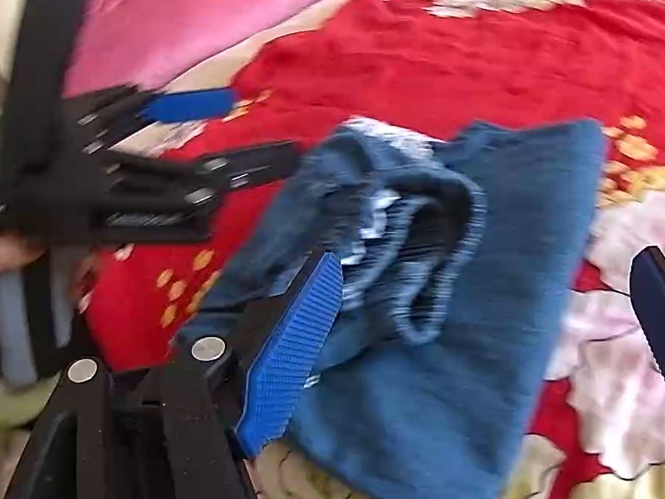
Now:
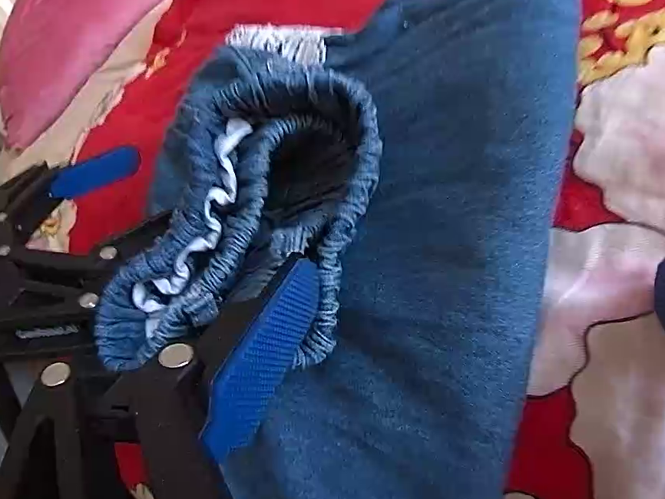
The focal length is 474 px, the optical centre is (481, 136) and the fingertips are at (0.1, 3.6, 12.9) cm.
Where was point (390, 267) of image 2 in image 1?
[473, 295]
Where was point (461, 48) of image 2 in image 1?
[528, 173]
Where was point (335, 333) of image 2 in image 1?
[438, 326]
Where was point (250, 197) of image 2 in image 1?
[390, 237]
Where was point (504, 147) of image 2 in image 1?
[550, 236]
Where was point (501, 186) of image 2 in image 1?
[547, 258]
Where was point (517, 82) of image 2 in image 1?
[562, 201]
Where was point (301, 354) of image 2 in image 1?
[413, 336]
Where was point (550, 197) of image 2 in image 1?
[572, 269]
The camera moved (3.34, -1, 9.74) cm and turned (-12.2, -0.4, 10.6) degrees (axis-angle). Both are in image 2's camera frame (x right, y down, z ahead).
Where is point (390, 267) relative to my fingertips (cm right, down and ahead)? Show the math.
In image 1: (473, 295)
Lens distortion: small
With the camera's turn undone = (473, 295) rotated by (12.2, 0.4, -10.6) degrees = (496, 188)
Shift in x = 496 - 390 = 106 px
Pixels from centre = 496 - 481 = 15 px
Depth = (focal length * move right - pixels from centre * move ahead) / shift = (474 * 3.34 - 15 * 9.74) / 106 = (1583.16 - 146.1) / 106 = 1437.06 / 106 = 13.6 cm
Right of the camera ~ -2.7 cm
Down from the camera ~ 3.9 cm
Offset = (right, down, depth) - fingertips = (-2.7, 3.9, 13.6) - (0.1, 3.6, 12.9) = (-2.8, 0.3, 0.7) cm
Between the fingers? maybe
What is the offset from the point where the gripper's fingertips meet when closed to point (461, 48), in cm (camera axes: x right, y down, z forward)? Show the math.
In image 1: (528, 173)
Lens distortion: small
With the camera's turn undone = (528, 173) rotated by (12.2, 0.4, -10.6) degrees = (528, 62)
Shift in x = 528 - 461 = 67 px
Pixels from centre = 528 - 481 = 47 px
Depth = (focal length * move right - pixels from centre * move ahead) / shift = (474 * 3.34 - 47 * 9.74) / 67 = (1583.16 - 457.78) / 67 = 1125.38 / 67 = 16.8 cm
Right of the camera = (x - centre x) * depth / focal length = (461 - 481) * 16.8 / 474 = -0.7 cm
Down from the camera = (y - centre y) * depth / focal length = (48 - 136) * 16.8 / 474 = -3.1 cm
Offset = (right, down, depth) - fingertips = (-0.7, -3.1, 16.8) - (0.1, 3.6, 12.9) = (-0.8, -6.7, 3.9) cm
Between the fingers? no
